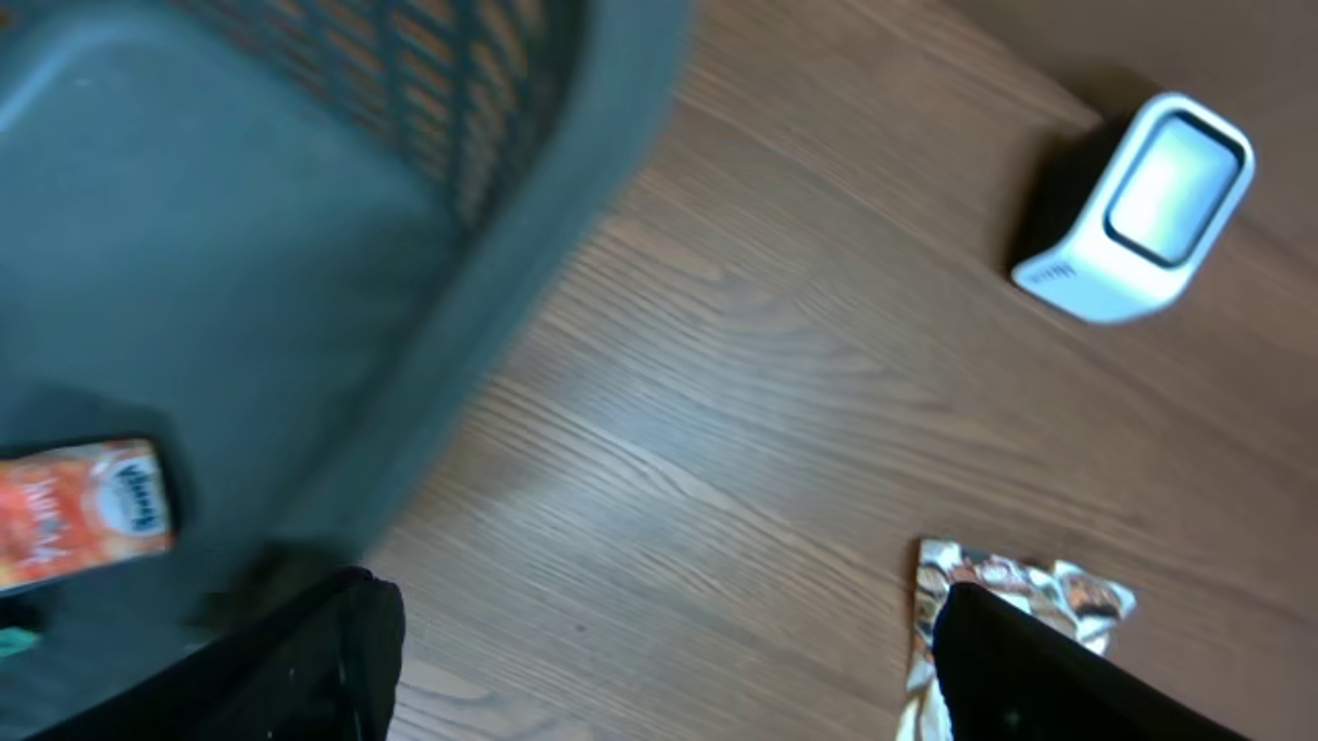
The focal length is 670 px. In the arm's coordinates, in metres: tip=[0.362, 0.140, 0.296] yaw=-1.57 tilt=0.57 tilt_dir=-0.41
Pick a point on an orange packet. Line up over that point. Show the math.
Orange packet: at (85, 507)
Going straight down, the gripper lands at: (528, 461)
Error right in the image ≈ -0.189 m
Error up in the image ≈ -0.015 m
Image right, in the arm's axes = (cos(yaw), sin(yaw)) = (cos(-1.57), sin(-1.57)) = (0.001, -1.000)
Image up, in the arm's axes = (-sin(yaw), cos(yaw)) = (1.000, 0.001)
Move = error right × image right + error up × image up = -0.189 × (0.001, -1.000) + (-0.015) × (1.000, 0.001) = (-0.015, 0.189) m
New position = tip + move = (0.362, 0.140) + (-0.015, 0.189) = (0.347, 0.329) m
Distance to move = √((-0.015)² + 0.189²) = 0.190 m
Lined up before moving (within 0.02 m)? 0.190 ≥ 0.02, so no
